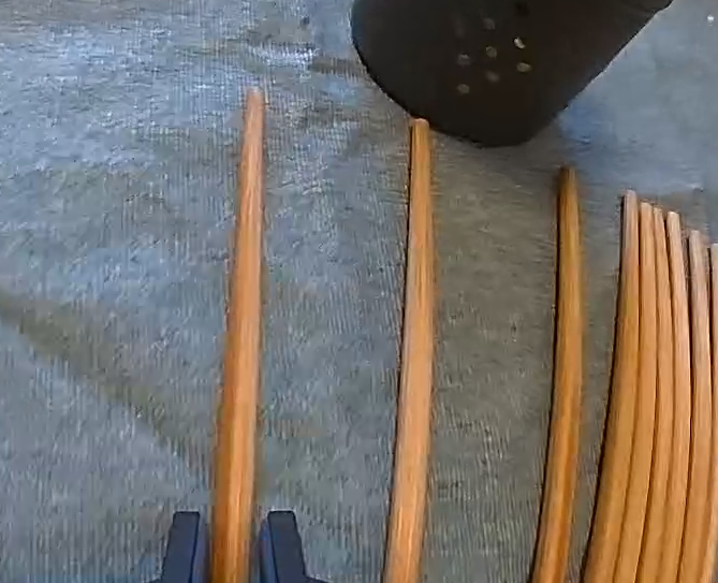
depth at the surface at (606, 237)	202 millimeters.
depth reading for the surface at (631, 470)	163 millimeters.
the surface at (144, 10) / the surface at (631, 470) distance	188 millimeters.
true distance the surface at (312, 519) to the surface at (613, 143)	173 millimeters.
depth of the surface at (613, 143)	226 millimeters.
distance from camera to the surface at (312, 519)	132 millimeters.
the surface at (575, 170) camera depth	210 millimeters.
the surface at (394, 330) depth estimate	158 millimeters.
